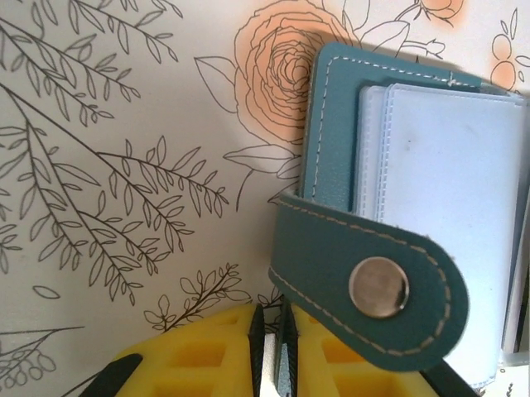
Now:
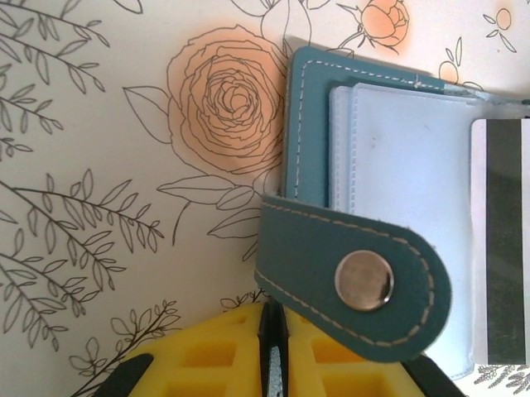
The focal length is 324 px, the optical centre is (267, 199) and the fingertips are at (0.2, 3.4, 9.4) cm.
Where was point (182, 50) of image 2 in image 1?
[249, 21]
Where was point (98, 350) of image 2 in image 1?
[169, 306]
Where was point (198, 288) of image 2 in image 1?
[258, 253]
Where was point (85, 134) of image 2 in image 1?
[160, 102]
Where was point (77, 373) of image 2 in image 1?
[150, 326]
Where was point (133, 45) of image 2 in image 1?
[204, 16]
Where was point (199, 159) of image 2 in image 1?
[262, 128]
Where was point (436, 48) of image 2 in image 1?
[491, 21]
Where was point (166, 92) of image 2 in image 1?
[233, 62]
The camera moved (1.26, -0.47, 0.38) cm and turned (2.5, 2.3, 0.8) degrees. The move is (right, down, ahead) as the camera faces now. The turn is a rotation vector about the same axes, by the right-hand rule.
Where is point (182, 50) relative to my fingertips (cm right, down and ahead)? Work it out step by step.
Same point in image 1: (249, 21)
Lens distortion: small
Corrected for the turn = (249, 21) rotated by (-2.5, -2.3, -0.8) degrees = (234, 39)
Disparity in x = 234 - 182 = 52 px
Pixels from centre = 234 - 267 = -33 px
Depth = (focal length · move right - pixels from centre · move ahead) / disparity = (324 · 1.26 - (-33) · 0.38) / 52 = (408.24 - (-12.54)) / 52 = 420.78 / 52 = 8.1 cm
Right of the camera = (x - centre x) · depth / focal length = (182 - 267) · 8.1 / 324 = -2.1 cm
Down from the camera = (y - centre y) · depth / focal length = (50 - 199) · 8.1 / 324 = -3.7 cm
Offset = (right, down, depth) - fingertips = (-2.1, -3.7, 8.1) - (0.2, 3.4, 9.4) = (-2.3, -7.1, -1.3) cm
Would the fingertips close on that exact spot? no
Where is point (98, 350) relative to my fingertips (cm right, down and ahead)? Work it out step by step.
Same point in image 1: (169, 306)
Lens distortion: small
Corrected for the turn = (169, 306) rotated by (-2.5, -2.3, -0.8) degrees = (155, 325)
Disparity in x = 155 - 98 = 57 px
Pixels from centre = 155 - 267 = -112 px
Depth = (focal length · move right - pixels from centre · move ahead) / disparity = (324 · 1.26 - (-112) · 0.38) / 57 = (408.24 - (-42.56)) / 57 = 450.8 / 57 = 7.9 cm
Right of the camera = (x - centre x) · depth / focal length = (98 - 267) · 7.9 / 324 = -4.1 cm
Down from the camera = (y - centre y) · depth / focal length = (350 - 199) · 7.9 / 324 = 3.7 cm
Offset = (right, down, depth) - fingertips = (-4.1, 3.7, 7.9) - (0.2, 3.4, 9.4) = (-4.3, 0.3, -1.5) cm
Would the fingertips close on that exact spot? maybe
